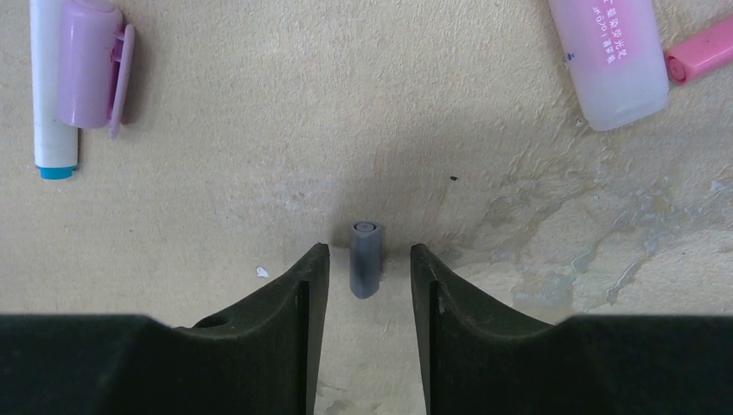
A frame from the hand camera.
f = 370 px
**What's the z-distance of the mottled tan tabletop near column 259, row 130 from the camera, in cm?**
14.1 centimeters, roughly.

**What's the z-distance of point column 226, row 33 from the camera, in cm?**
12.8 centimeters, roughly.

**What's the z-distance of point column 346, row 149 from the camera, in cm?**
14.0 centimeters, roughly.

